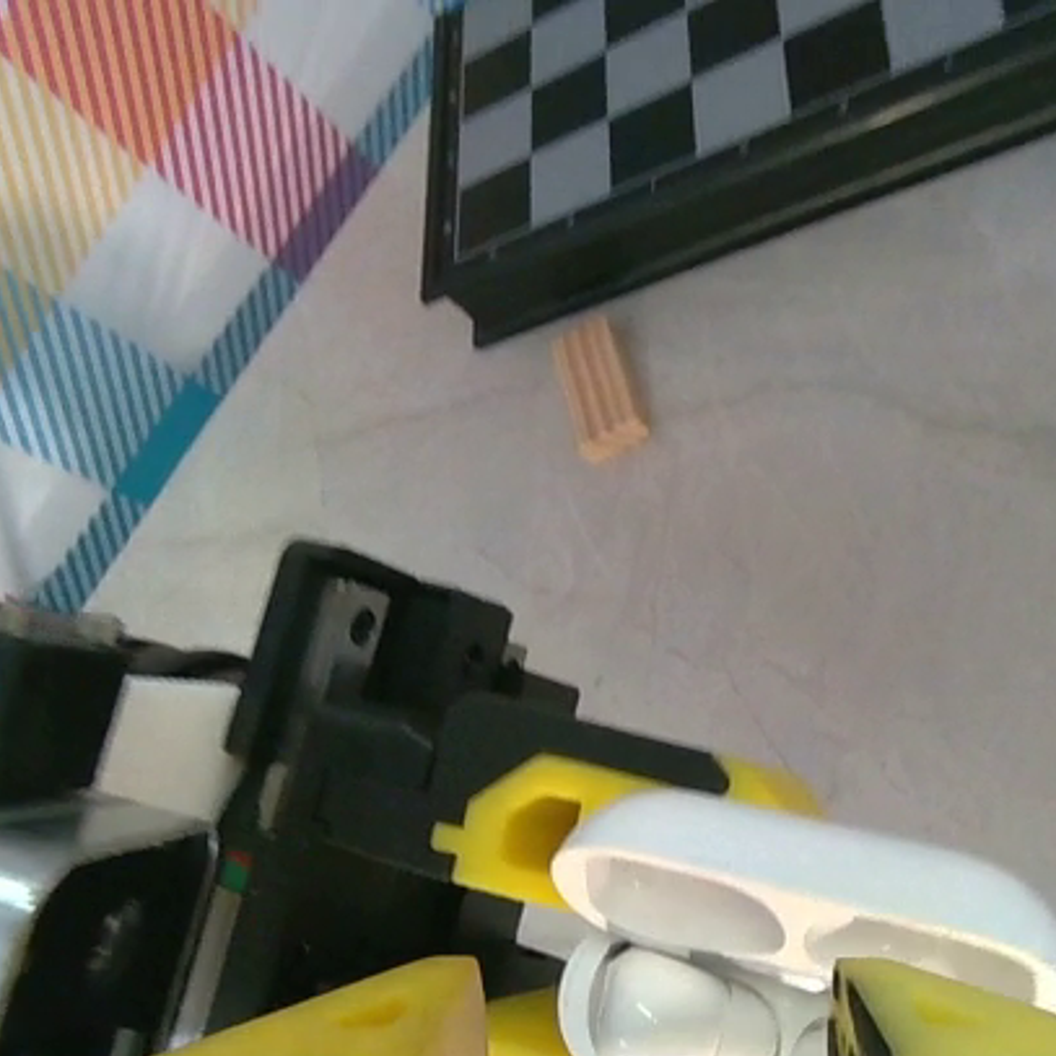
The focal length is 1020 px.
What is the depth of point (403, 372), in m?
0.512
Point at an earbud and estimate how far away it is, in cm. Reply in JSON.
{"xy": [665, 1000], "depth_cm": 12.2}
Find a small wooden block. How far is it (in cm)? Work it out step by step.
Position in the image: (600, 390)
Opposite edges: (566, 398), (634, 380)
Apparent span = √((634 - 566)² + (398 - 380)²) = 70 px
Real span ≈ 3.1 cm
Depth = focal length · real span / apparent span = 1020 · 3.1 / 70 = 45.2 cm
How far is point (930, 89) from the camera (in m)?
0.362
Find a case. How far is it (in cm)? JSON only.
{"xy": [860, 880], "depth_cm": 10.9}
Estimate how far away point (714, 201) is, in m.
0.407
